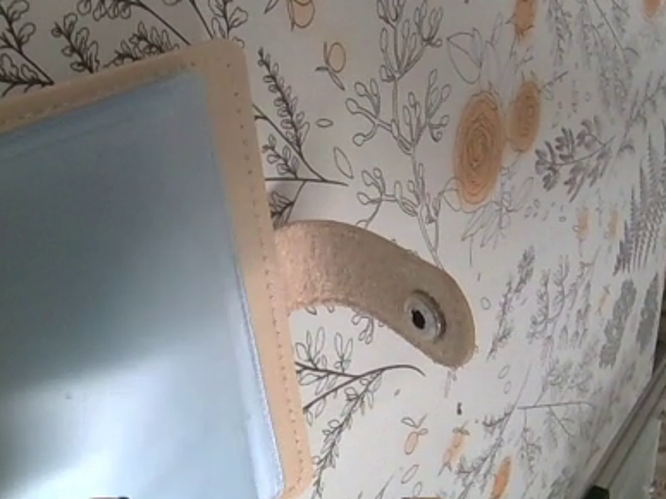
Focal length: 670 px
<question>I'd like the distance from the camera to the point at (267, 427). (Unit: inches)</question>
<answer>Looks like 6.0 inches.</answer>
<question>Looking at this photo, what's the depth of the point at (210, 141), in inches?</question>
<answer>Roughly 4.9 inches from the viewpoint.</answer>
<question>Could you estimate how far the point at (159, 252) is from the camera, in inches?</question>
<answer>The camera is 4.5 inches from the point at (159, 252).</answer>
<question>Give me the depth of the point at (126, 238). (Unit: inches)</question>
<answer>The point at (126, 238) sits about 4.2 inches away.</answer>
